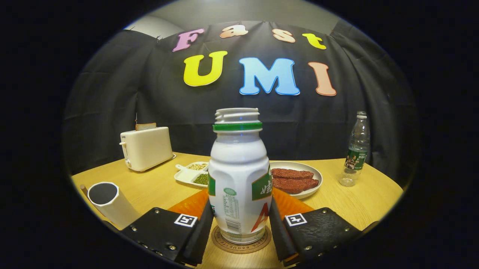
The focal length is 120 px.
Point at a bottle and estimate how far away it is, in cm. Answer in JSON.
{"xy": [240, 182], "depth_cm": 8.2}
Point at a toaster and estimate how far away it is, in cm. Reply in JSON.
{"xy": [145, 144], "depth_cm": 34.9}
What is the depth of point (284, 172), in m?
0.342
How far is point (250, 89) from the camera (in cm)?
63.6
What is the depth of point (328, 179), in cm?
28.8
